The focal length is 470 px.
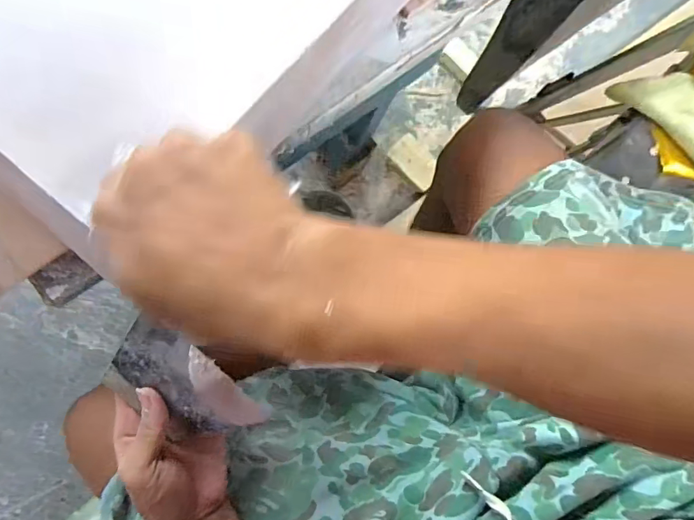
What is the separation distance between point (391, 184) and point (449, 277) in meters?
1.075

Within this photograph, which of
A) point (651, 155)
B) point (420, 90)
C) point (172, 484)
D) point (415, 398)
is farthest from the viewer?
point (420, 90)

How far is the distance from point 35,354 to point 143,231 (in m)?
1.075

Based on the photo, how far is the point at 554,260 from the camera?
0.577 ft

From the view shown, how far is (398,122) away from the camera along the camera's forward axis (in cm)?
125.5

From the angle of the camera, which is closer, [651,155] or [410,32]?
[410,32]

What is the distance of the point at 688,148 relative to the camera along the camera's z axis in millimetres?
576

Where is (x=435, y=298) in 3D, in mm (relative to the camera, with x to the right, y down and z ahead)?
(32, 15, 182)

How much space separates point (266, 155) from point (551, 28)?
0.907 meters

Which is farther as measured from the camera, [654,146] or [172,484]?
[654,146]

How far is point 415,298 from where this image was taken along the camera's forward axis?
18.2cm

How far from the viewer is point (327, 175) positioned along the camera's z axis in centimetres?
119.8

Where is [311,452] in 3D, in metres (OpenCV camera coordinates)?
(-0.033, 0.177, 0.427)

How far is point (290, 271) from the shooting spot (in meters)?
0.183

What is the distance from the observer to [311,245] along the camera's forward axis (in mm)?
187

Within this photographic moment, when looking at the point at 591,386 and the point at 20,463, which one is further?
the point at 20,463

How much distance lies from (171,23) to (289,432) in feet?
1.261

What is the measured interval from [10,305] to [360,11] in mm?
1014

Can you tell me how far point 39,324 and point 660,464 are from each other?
3.718 feet

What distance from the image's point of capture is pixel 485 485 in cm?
37.3

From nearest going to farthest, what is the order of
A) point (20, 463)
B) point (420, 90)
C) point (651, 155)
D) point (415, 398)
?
point (415, 398) → point (651, 155) → point (20, 463) → point (420, 90)

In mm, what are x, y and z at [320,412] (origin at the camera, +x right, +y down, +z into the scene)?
(-28, 157, 479)

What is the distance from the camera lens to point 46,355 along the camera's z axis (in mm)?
1036
